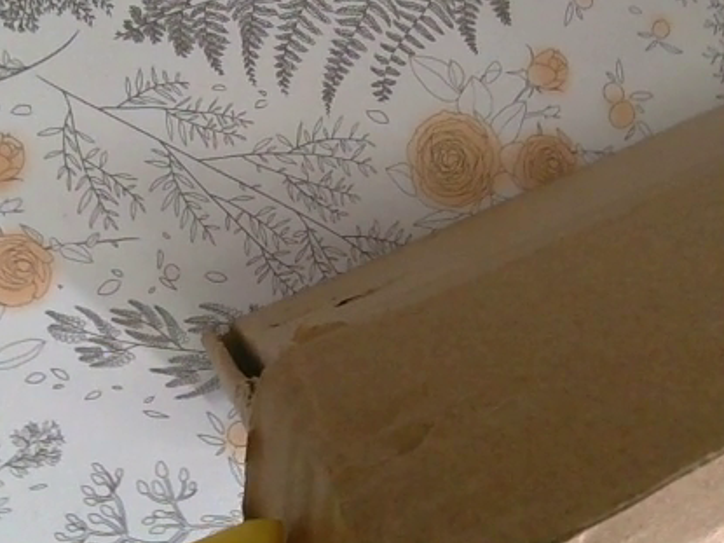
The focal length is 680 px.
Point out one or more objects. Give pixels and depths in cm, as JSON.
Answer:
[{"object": "paper box", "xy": [594, 353], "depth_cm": 8.9}]

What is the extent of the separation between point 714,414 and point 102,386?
0.711 feet

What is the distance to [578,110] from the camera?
29.7cm

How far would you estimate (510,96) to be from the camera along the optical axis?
0.289 m

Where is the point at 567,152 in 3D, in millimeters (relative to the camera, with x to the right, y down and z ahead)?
(87, -50, 296)

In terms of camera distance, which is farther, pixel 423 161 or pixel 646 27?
pixel 646 27

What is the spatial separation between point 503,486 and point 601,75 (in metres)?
0.266

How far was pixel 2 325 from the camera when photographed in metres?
0.238

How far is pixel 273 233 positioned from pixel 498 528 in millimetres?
205

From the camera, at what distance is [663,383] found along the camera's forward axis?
3.34 inches

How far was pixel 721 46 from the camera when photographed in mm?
316

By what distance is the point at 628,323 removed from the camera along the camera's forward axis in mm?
93

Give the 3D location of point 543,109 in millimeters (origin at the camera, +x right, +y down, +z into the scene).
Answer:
(76, -68, 293)

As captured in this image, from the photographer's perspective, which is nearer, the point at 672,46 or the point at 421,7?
the point at 421,7

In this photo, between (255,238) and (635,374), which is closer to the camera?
(635,374)

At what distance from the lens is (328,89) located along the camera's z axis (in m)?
0.270

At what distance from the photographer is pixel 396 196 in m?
0.276

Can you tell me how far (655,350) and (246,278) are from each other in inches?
7.48
